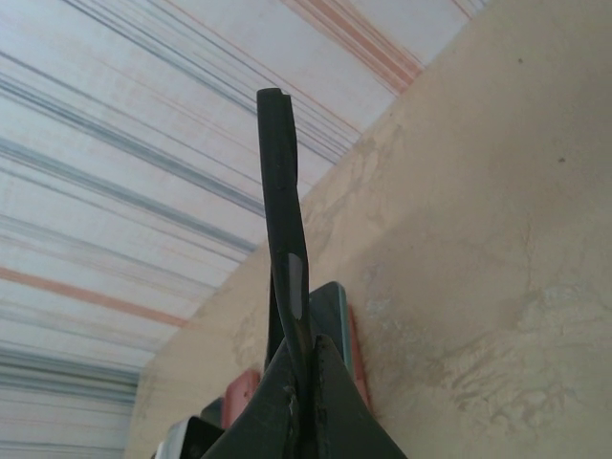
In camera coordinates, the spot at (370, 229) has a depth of 40.6 centimeters.
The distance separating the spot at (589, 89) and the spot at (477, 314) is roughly 18.0 centimeters.
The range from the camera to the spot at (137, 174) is 50.6 centimeters.
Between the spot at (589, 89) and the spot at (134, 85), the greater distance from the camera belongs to the spot at (134, 85).
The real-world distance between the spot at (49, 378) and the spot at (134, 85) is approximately 72.9 centimeters.
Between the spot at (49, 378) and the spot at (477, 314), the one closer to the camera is the spot at (477, 314).
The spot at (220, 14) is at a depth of 37.9 centimeters.
